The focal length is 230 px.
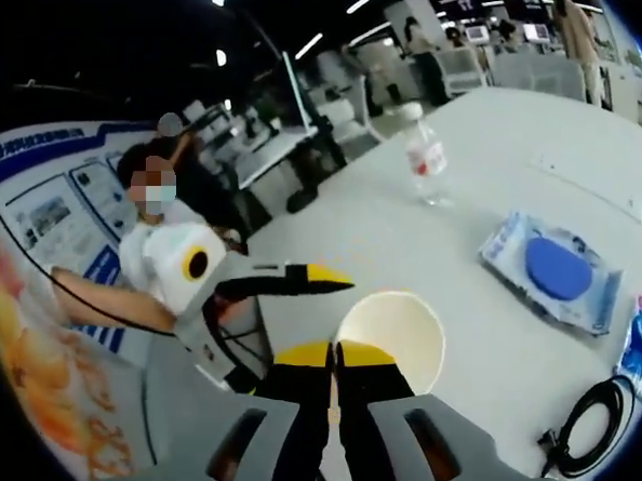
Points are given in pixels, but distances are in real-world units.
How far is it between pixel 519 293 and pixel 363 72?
4.593 metres

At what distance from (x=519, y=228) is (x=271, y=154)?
0.627 metres

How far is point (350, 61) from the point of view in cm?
328.9

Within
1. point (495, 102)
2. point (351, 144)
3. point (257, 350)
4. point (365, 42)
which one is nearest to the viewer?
point (257, 350)

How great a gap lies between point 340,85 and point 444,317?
4.545 m

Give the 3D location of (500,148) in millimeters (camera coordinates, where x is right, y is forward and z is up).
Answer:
(400, 363, 205)

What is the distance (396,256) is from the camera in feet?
1.096

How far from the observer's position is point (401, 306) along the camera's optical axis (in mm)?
129

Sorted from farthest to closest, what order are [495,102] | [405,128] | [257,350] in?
[495,102]
[257,350]
[405,128]

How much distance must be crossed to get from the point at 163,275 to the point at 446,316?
0.282 meters

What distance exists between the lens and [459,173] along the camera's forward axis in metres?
0.383

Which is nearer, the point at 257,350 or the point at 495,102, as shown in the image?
the point at 257,350

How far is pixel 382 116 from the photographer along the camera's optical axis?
11.417 feet

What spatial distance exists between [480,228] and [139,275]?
1.331ft

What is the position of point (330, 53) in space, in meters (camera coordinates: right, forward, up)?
(0.132, 3.180, 3.440)

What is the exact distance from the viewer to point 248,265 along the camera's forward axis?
0.216m

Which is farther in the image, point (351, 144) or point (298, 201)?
point (351, 144)

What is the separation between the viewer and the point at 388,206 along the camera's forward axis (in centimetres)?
42.6

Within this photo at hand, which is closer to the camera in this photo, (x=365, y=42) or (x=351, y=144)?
(x=351, y=144)

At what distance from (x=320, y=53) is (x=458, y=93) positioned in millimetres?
2759

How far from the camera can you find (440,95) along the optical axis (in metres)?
2.502

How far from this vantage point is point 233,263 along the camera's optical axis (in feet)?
0.700

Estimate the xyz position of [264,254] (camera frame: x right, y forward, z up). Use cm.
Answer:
(-13.5, 53.5, -3.4)
